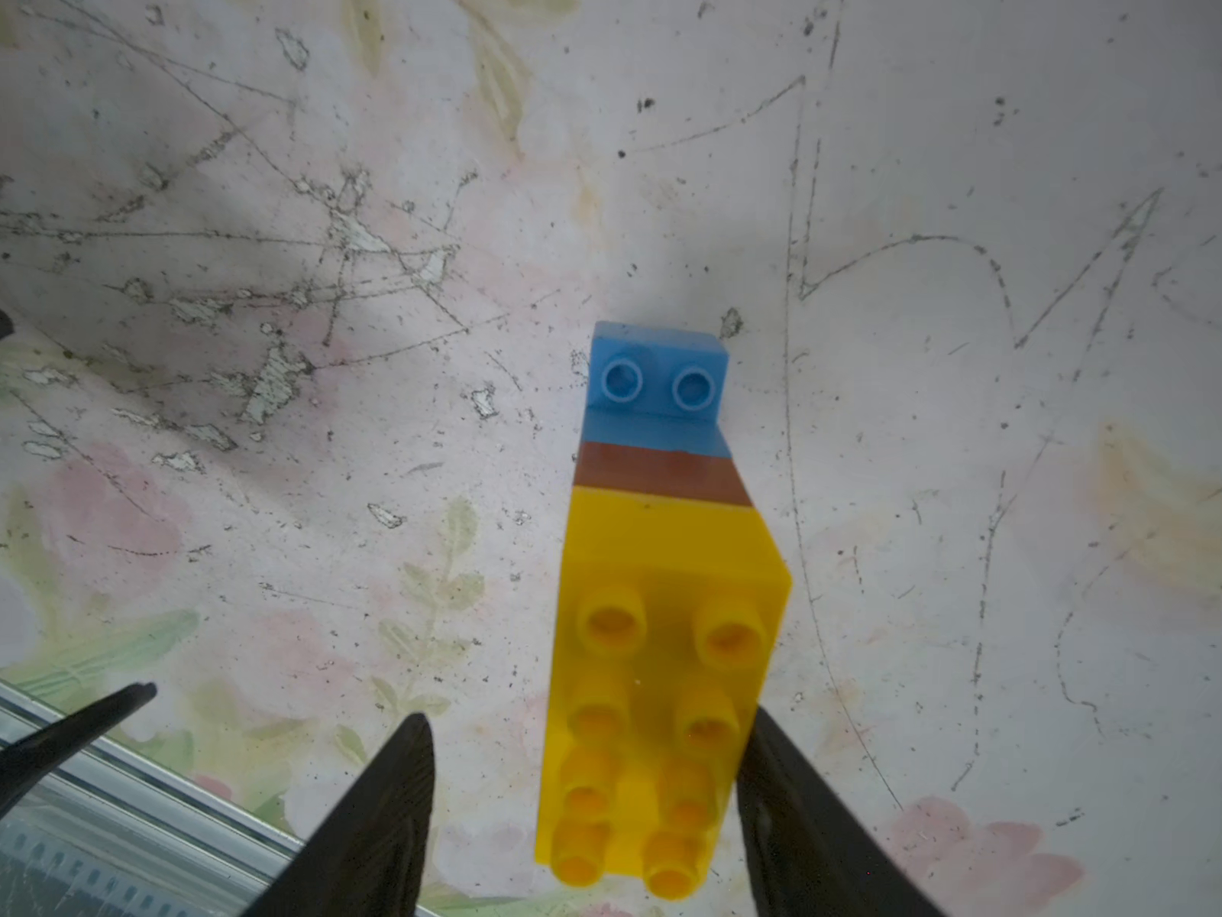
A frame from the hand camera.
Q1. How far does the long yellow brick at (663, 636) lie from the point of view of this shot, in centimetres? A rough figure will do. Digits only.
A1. 8

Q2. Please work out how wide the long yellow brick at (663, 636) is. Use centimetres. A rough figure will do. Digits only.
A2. 3

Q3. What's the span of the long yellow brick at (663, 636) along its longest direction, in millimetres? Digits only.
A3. 65

